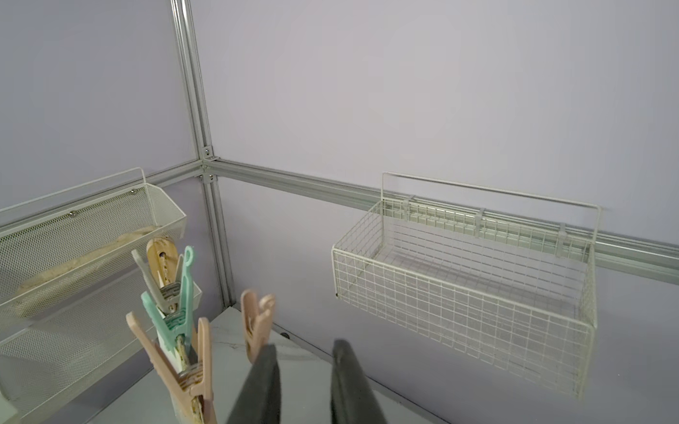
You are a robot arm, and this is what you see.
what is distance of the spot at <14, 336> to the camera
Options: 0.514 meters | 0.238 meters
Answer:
0.514 meters
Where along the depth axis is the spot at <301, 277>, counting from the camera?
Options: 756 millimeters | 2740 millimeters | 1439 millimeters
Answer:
756 millimeters
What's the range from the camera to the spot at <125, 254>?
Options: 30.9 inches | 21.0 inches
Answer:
21.0 inches
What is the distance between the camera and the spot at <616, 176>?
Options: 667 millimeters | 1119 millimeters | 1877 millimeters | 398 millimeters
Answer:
398 millimeters
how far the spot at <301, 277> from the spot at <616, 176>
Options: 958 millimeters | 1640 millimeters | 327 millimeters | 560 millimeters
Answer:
560 millimeters
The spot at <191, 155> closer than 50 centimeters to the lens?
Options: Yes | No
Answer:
No
